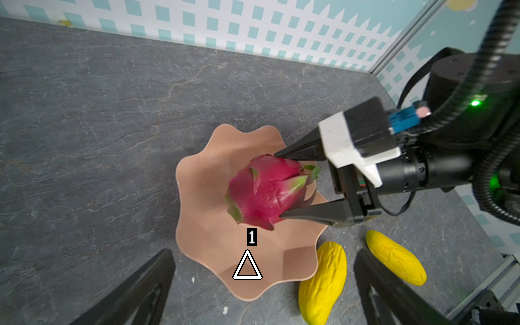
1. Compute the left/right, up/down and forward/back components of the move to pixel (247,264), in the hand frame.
Left by 0.8 inches, down by 6.2 inches and forward by 4.2 inches
